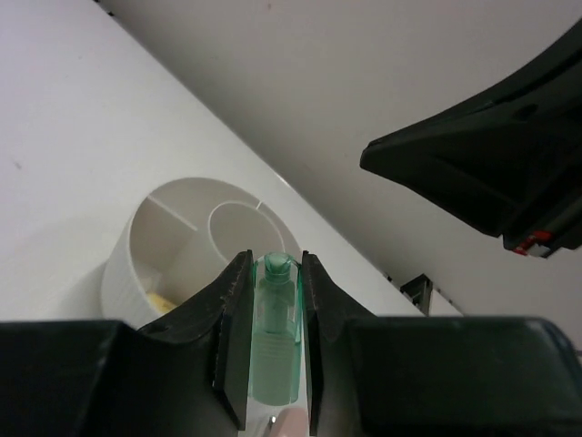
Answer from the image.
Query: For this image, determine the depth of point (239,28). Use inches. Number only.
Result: 20.6
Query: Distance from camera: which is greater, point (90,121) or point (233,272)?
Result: point (90,121)
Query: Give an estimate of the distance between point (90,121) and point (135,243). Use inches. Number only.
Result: 8.0
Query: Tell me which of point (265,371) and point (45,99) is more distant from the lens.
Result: point (45,99)
